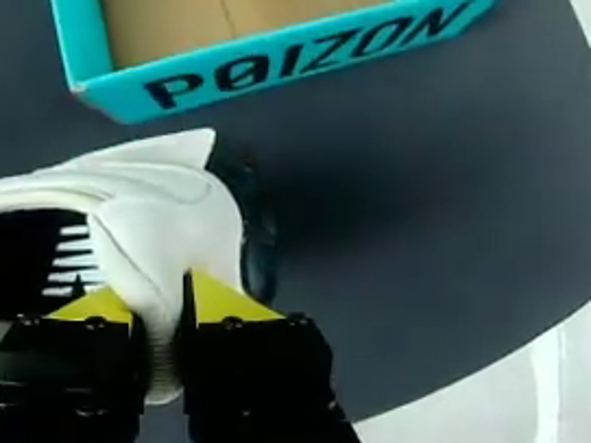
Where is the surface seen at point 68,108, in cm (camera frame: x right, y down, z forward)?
(-24.6, -11.9, 44.8)

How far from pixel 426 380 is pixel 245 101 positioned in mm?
388

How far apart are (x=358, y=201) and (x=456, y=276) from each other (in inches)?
5.95

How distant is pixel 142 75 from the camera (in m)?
0.316

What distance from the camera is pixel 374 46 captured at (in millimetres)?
426

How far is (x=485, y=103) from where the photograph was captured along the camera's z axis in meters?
0.507

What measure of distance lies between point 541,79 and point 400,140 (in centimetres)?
22.4

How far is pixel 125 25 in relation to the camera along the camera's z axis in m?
0.442

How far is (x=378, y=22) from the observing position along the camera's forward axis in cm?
35.3

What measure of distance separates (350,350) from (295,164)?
0.214 metres

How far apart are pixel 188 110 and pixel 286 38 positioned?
0.178 m

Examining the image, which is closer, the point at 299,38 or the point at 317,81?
the point at 299,38

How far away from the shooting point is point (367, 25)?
0.348 meters

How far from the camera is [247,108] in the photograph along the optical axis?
0.472m

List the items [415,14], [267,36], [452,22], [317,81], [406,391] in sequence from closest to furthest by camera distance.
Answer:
1. [267,36]
2. [415,14]
3. [452,22]
4. [317,81]
5. [406,391]

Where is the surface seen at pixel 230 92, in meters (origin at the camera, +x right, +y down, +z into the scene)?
(-0.064, -0.127, 0.443)

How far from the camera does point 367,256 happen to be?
497 mm

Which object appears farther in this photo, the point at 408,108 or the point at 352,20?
the point at 408,108

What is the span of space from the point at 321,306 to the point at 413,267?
10.9 cm

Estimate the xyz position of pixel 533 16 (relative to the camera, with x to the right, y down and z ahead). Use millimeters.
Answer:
(332, -235, 512)

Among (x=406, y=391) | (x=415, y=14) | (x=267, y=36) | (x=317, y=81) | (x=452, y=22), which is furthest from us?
(x=406, y=391)

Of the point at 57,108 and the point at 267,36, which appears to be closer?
the point at 267,36

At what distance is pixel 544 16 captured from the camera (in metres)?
0.515
